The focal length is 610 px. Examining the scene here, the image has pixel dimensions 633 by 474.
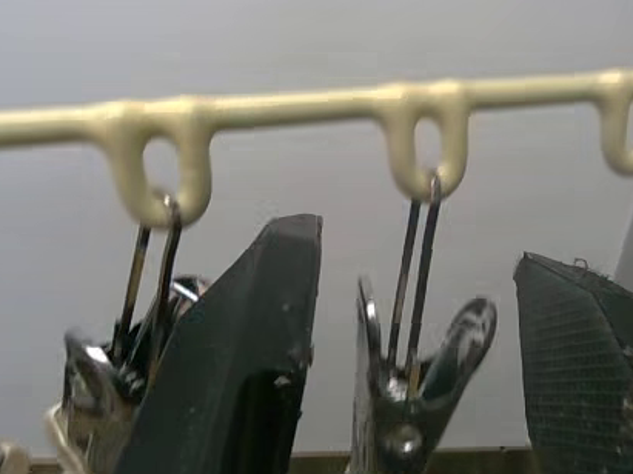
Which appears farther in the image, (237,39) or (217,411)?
(237,39)

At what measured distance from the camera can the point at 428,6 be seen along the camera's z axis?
0.588 metres

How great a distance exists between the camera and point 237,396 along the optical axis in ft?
0.207

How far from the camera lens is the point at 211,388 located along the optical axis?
0.064m

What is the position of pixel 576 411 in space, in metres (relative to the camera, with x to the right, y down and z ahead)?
(0.033, 0.022, 0.073)

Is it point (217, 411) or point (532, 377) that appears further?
point (532, 377)

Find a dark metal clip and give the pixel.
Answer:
(408,385)

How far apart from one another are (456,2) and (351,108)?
0.514 meters

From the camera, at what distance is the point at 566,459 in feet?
0.241

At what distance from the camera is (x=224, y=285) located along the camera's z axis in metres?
0.080

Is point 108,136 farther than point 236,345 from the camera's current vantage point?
Yes

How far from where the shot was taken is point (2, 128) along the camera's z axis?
0.129 m

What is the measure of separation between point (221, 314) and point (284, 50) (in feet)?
1.860

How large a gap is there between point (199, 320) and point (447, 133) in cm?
8.9

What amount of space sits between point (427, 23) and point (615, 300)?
1.872 feet

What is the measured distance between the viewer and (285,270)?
0.265ft

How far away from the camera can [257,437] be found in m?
0.067

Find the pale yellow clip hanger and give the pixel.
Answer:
[532,93]

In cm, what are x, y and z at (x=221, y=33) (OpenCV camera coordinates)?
(-9.2, -19.8, 59.5)
